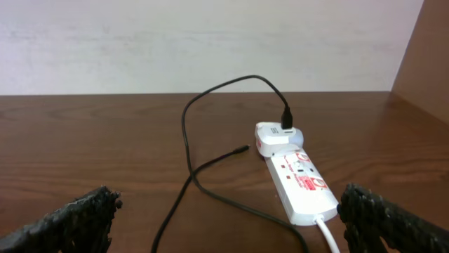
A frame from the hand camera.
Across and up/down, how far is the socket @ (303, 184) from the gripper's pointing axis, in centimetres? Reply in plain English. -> Move 10.5 cm to the right and 12.3 cm down.
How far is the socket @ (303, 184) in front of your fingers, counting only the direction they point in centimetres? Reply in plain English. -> 16.7 cm along the approach axis.
